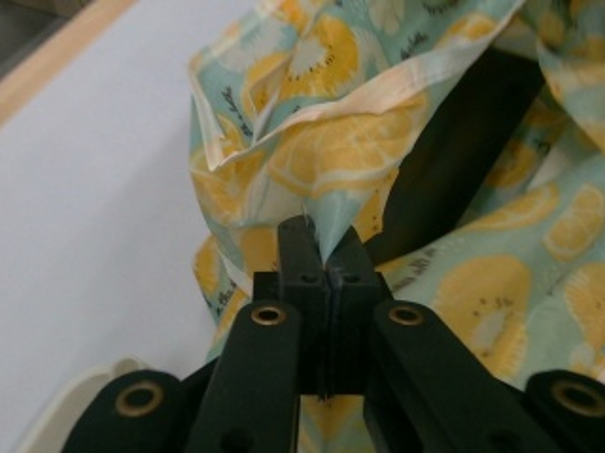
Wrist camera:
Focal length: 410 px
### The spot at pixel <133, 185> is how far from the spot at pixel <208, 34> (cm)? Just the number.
17.4

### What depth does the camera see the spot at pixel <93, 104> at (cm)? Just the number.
33.6

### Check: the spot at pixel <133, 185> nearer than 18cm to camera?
No.

